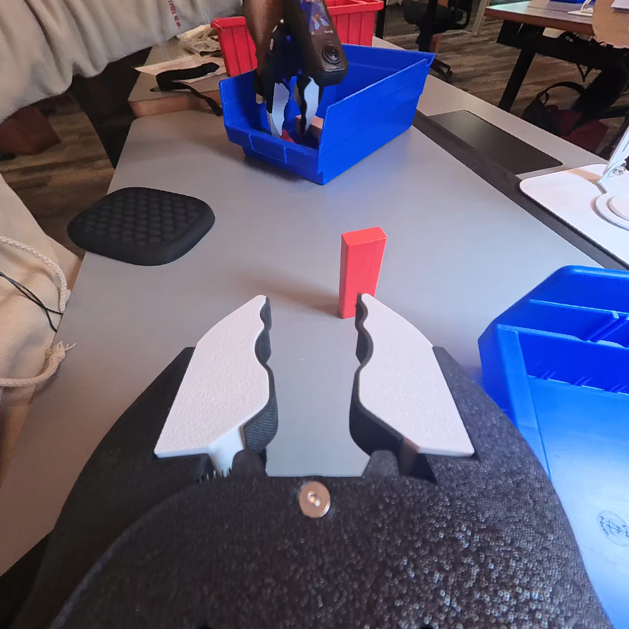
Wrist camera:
range delta the red bin near x=238, y=44 minus the grey table near x=272, y=238 (centimeters): 30.3
distance from camera to pixel x=16, y=498 (centimeters): 18.2
line length the red bin near x=238, y=44 to the grey table near x=272, y=238 (centimeters): 64.7
measured depth of pixel x=399, y=414 (centimeters): 6.9
depth of pixel x=62, y=275 (centimeters): 25.8
distance camera to pixel x=231, y=276 (centimeters): 30.0
foreground pick, pixel x=215, y=472 vs pixel x=402, y=358: pixel x=215, y=472
pixel x=586, y=307 z distance from camera (centimeters): 15.7
